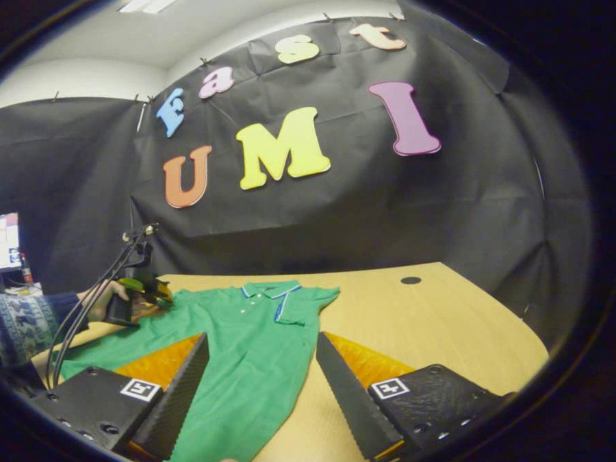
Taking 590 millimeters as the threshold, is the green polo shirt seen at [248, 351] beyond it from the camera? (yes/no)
no
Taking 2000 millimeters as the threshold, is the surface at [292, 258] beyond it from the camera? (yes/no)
no
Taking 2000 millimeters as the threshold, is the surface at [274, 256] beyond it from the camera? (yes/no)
no
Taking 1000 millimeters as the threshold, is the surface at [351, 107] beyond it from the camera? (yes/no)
no
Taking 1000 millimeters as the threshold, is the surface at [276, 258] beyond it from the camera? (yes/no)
no
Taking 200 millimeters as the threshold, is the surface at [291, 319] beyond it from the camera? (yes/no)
yes
